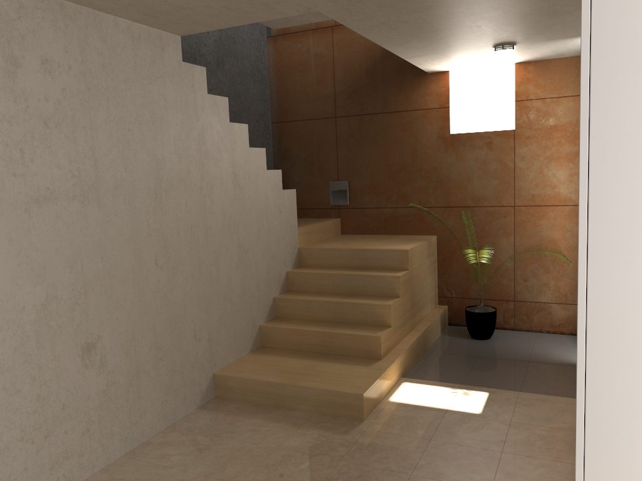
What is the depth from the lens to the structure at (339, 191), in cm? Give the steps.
Opposite edges: (339, 181), (339, 205)
Actual size across the view: about 26.7 cm
Size in pixels = 205 - 181 = 24 px
Focal length: about 560 px
Depth = focal length * actual size / size in pixels = 560 * 26.7 / 24 = 623.0 cm
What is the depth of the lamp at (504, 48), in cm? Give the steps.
Opposite edges: (492, 48), (516, 47)
Actual size across the view: about 18.3 cm
Size in pixels = sqrt((516 - 492)^2 + (48 - 47)^2) = 24 px
Depth = focal length * actual size / size in pixels = 560 * 18.3 / 24 = 427.0 cm
